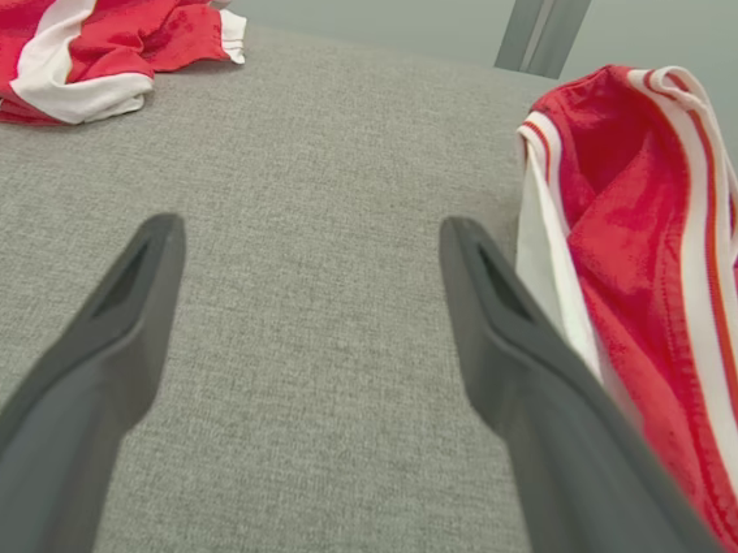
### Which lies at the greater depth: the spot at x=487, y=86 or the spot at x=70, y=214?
spot at x=487, y=86

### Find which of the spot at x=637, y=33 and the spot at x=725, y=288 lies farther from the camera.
spot at x=637, y=33

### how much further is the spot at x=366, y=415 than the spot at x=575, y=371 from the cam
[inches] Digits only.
5.1

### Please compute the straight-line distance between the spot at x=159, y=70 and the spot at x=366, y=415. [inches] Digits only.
9.3

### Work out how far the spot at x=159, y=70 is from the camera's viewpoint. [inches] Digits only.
13.3

